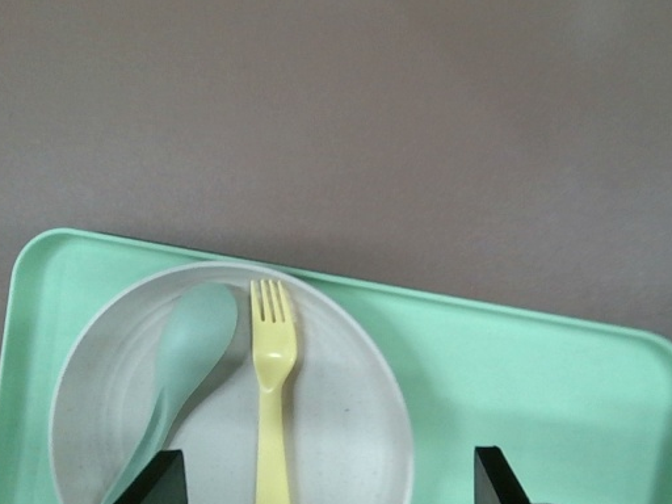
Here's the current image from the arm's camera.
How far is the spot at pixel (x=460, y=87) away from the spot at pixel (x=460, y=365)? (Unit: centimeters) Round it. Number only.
15

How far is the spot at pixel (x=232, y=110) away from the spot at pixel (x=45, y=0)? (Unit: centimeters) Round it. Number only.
14

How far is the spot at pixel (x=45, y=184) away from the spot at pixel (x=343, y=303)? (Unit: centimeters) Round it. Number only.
20

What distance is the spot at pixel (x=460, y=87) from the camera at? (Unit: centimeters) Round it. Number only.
27

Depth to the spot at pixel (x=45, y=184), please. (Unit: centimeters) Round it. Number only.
32

